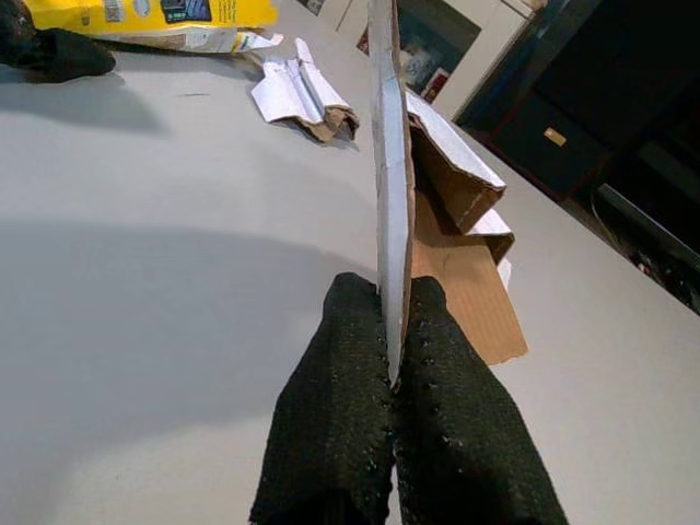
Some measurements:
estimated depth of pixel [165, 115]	29.0 centimeters
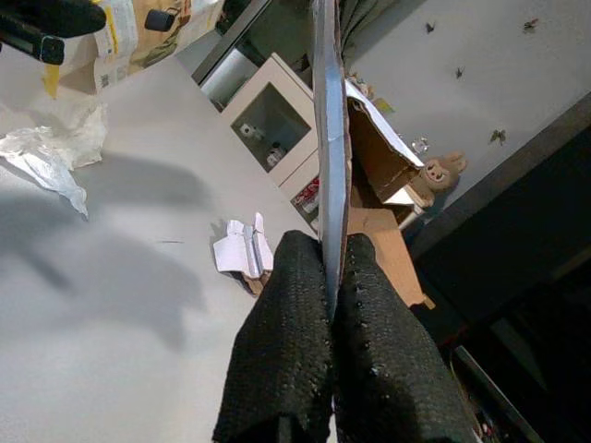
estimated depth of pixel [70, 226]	28.0 centimeters
